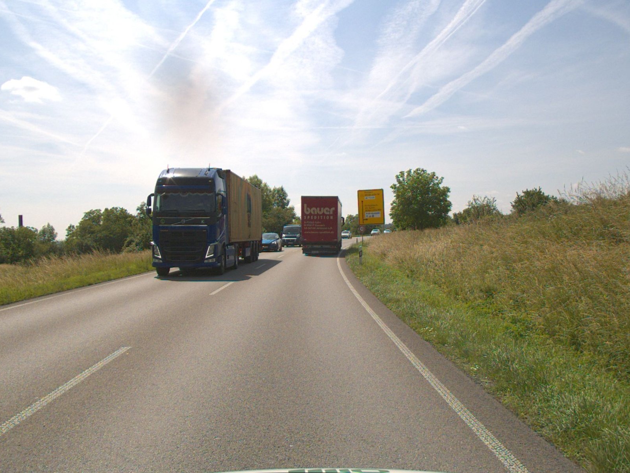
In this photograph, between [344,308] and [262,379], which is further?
[344,308]

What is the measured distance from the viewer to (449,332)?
948 cm

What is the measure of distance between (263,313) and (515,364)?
20.3 ft

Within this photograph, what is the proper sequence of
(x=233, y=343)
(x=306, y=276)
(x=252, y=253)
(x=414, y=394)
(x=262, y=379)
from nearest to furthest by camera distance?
(x=414, y=394)
(x=262, y=379)
(x=233, y=343)
(x=306, y=276)
(x=252, y=253)

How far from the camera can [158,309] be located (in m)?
13.0

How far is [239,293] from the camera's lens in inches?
649

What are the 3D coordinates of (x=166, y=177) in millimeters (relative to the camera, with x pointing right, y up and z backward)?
(-5704, 2152, -24336)

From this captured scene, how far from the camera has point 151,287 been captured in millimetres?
18406

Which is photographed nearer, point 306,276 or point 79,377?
point 79,377

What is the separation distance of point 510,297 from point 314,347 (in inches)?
220

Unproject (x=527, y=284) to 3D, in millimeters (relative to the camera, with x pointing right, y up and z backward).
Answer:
(3839, -820, -11534)

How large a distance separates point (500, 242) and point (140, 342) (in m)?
9.14

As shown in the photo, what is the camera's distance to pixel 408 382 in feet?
21.8

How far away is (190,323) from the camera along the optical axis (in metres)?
10.9

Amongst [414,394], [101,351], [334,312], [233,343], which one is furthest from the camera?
[334,312]

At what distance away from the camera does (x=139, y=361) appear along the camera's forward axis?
759 centimetres

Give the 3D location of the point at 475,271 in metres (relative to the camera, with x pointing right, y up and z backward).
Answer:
(4.33, -0.90, -17.19)

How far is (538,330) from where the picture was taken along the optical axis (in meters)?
9.35

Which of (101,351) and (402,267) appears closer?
(101,351)

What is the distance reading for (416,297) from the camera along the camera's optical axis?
1403 centimetres

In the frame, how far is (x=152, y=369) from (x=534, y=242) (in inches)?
357

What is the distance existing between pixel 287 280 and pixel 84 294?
22.9 feet

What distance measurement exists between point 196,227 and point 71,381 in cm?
1734
